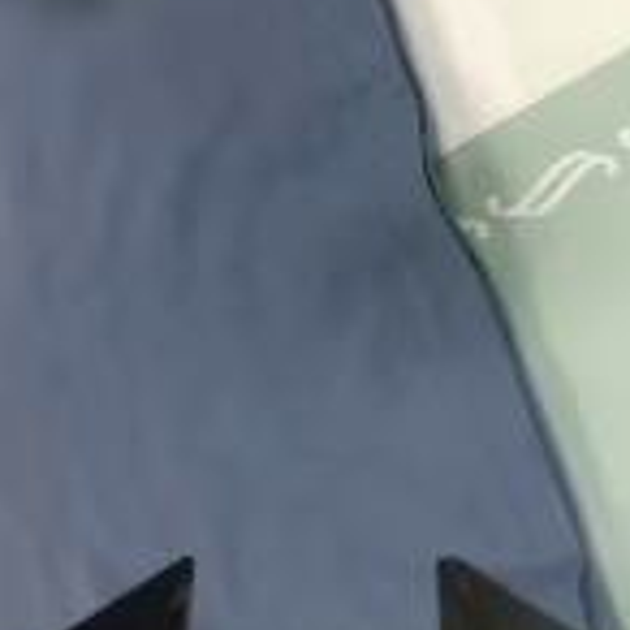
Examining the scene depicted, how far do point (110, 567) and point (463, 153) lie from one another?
0.211 m

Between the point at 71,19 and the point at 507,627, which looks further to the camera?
the point at 71,19

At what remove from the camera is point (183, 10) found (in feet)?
0.953

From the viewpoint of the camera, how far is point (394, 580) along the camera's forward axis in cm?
28.4

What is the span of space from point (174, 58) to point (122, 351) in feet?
0.325

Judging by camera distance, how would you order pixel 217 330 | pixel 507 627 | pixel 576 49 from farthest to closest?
pixel 217 330 > pixel 576 49 > pixel 507 627

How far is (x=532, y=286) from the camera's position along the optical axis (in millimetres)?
242

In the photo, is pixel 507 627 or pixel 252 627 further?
pixel 252 627

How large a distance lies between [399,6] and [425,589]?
0.515ft

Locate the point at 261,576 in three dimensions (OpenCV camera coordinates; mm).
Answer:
(-18, 85, 317)

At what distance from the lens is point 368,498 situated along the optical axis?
285 millimetres

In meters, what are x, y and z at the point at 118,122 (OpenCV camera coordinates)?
(-0.062, -0.060, 0.317)

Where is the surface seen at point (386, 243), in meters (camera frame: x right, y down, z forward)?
(0.019, -0.019, 0.265)

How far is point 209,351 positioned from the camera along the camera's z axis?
312 mm

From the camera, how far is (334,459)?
0.950ft

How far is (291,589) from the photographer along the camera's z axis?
310 mm

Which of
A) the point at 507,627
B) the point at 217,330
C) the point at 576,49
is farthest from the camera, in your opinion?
the point at 217,330

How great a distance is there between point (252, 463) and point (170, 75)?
0.121 metres

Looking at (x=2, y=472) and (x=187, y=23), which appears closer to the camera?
(x=187, y=23)

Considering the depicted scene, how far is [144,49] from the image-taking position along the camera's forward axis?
0.999 ft

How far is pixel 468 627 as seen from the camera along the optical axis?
0.169m

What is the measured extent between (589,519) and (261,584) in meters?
0.119

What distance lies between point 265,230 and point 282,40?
0.052 meters
